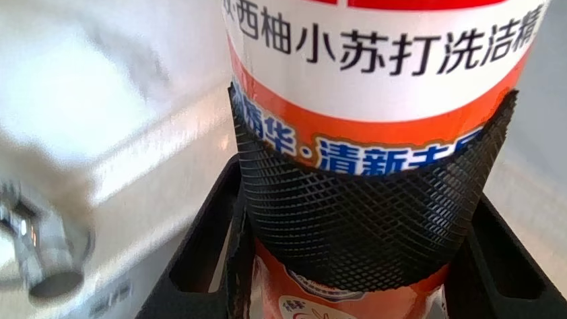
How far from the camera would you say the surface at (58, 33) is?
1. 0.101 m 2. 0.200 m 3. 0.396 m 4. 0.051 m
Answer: 3. 0.396 m
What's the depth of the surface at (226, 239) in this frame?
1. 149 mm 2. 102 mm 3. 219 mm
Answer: 2. 102 mm
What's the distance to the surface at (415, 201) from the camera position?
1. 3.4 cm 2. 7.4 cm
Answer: 2. 7.4 cm
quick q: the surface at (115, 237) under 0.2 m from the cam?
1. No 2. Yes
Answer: 1. No
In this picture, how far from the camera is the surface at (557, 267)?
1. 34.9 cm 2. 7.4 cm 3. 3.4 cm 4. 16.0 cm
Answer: 1. 34.9 cm
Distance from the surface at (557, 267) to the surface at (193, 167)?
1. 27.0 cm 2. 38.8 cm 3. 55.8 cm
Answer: 2. 38.8 cm
